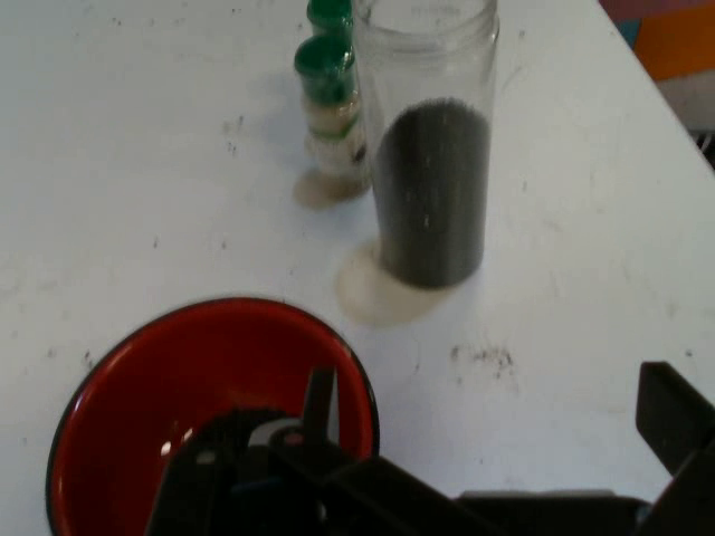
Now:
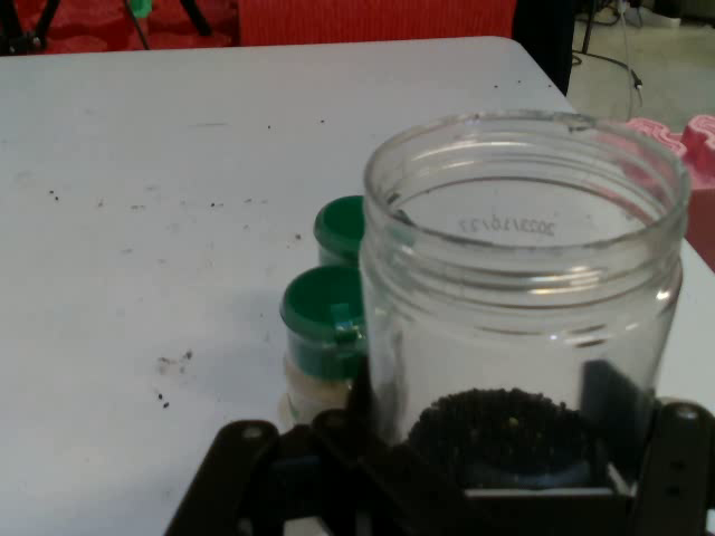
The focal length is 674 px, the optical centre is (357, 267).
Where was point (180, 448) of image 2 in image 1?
[249, 171]
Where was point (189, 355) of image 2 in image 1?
[241, 118]
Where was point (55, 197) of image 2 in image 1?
[114, 23]
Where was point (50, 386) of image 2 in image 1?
[160, 149]
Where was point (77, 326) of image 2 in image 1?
[163, 111]
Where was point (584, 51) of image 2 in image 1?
out of view
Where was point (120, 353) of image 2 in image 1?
[196, 123]
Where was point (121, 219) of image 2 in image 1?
[167, 33]
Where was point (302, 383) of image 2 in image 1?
[313, 108]
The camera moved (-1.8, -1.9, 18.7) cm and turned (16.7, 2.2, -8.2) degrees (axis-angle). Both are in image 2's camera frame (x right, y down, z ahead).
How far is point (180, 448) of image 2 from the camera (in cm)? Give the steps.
Match in image 1: (249, 171)
Lens distortion: small
Without the rotation = (249, 171) rotated by (-16.7, -2.2, 8.2) degrees = (223, 352)
Parallax in y = 352 - 448 = -96 px
Pixels from centre = 352 - 267 = 85 px
Depth = (focal length * move down - pixels from centre * move ahead) / parallax = (674 * (-1.9) - 85 * 18.7) / (-96) = (-1280.6 - 1589.5) / (-96) = -2870.1 / (-96) = 29.9 cm
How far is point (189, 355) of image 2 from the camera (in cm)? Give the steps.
Match in image 1: (241, 118)
Lens distortion: small
Without the rotation = (241, 118) rotated by (-16.7, -2.2, 8.2) degrees = (225, 299)
Parallax in y = 299 - 355 = -56 px
Pixels from centre = 299 - 267 = 32 px
Depth = (focal length * move down - pixels from centre * move ahead) / parallax = (674 * (-1.9) - 32 * 18.7) / (-56) = (-1280.6 - 598.4) / (-56) = -1879 / (-56) = 33.6 cm
